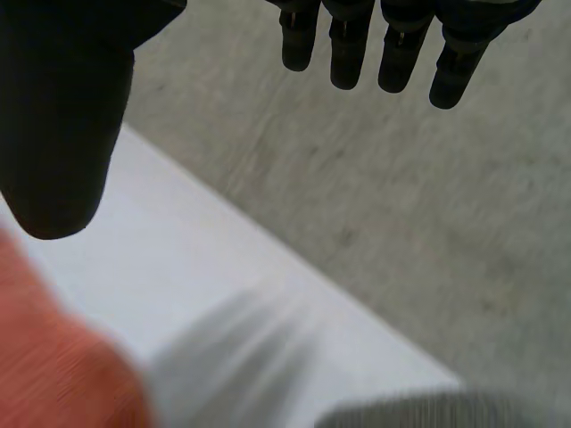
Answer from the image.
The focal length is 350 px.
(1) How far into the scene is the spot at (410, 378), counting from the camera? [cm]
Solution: Close to 41.6 centimetres.
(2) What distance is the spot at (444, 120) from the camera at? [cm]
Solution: That's 45.6 centimetres.
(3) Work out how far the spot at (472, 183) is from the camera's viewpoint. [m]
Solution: I'd say 0.451 metres.
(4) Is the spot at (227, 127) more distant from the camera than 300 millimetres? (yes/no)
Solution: Yes.
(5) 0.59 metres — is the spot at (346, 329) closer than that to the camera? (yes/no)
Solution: Yes.
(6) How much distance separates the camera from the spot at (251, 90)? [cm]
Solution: It's 55.8 centimetres away.
